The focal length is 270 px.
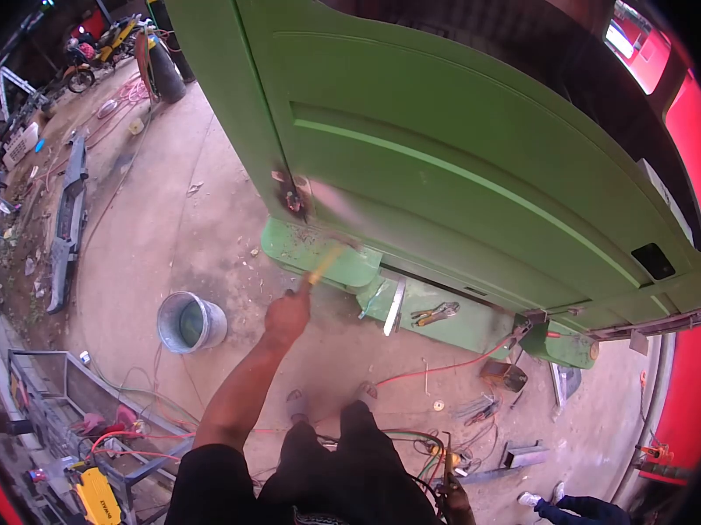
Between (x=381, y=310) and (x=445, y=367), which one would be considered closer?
(x=381, y=310)

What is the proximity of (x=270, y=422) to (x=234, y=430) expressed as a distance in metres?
1.145

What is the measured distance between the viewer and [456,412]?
1.257m

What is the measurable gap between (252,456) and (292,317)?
1.237 meters

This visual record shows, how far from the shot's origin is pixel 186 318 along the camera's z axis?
1.248 m

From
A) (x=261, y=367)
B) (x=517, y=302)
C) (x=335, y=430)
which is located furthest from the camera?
(x=335, y=430)

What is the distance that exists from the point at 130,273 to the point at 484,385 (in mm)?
2363

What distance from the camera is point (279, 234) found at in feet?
2.734

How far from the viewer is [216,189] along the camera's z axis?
5.293ft

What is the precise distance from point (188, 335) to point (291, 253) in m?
0.893

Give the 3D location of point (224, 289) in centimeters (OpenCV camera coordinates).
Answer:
(-73.4, 15.5, 143.2)

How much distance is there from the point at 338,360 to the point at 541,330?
972mm

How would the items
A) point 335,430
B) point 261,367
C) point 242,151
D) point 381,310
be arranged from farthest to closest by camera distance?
point 335,430 → point 381,310 → point 242,151 → point 261,367

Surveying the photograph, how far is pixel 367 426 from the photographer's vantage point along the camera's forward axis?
1.011 m

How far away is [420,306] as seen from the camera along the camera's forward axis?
107.2cm

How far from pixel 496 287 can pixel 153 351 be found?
73.28 inches

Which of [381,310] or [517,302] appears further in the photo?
[381,310]

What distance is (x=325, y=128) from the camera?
382 millimetres

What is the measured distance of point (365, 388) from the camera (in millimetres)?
1286

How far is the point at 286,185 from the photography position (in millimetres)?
606

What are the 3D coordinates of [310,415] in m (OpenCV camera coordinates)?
(-0.206, 0.823, 1.259)

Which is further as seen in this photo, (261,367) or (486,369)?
(486,369)

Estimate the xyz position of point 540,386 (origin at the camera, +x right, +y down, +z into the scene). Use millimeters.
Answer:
(1236, 771, 1258)
